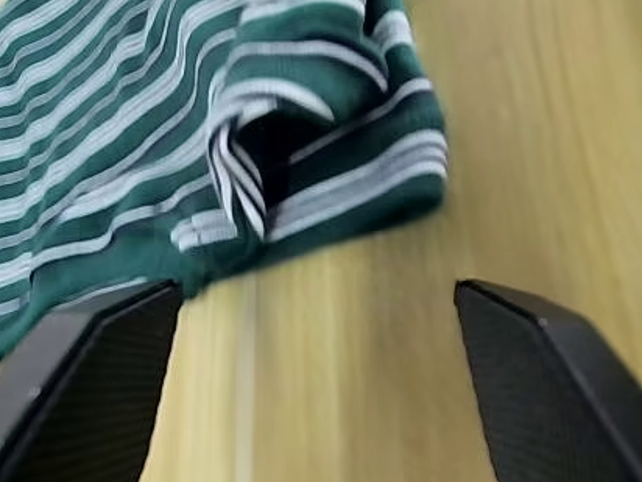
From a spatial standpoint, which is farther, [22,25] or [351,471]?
[22,25]

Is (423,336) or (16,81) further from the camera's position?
(16,81)

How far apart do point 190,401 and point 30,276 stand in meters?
0.114

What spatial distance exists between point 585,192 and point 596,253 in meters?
0.014

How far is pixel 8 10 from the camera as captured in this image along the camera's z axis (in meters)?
0.309

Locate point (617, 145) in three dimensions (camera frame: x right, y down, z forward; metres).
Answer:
(0.067, -0.022, 0.108)

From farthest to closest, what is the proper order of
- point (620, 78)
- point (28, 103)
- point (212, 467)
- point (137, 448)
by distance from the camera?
point (28, 103)
point (212, 467)
point (620, 78)
point (137, 448)

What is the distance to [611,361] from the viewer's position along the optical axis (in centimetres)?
6.4

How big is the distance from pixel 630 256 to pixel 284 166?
91 millimetres

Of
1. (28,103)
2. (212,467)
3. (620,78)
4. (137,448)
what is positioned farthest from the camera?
(28,103)

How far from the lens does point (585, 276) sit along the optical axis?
0.105 m

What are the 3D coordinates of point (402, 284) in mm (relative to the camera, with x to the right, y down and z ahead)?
(22, 12, 126)

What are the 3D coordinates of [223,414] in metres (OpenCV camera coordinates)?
(-0.031, 0.055, 0.149)

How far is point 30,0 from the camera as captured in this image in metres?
0.294

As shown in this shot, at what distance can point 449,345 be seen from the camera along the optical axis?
0.117 metres

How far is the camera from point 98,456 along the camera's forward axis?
68mm

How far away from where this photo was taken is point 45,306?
0.661 feet

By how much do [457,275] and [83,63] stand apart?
0.746 ft

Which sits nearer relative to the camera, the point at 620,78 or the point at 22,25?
the point at 620,78

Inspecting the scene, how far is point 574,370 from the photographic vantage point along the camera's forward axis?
62 millimetres

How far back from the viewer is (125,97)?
0.205 metres

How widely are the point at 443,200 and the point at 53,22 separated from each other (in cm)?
27.1
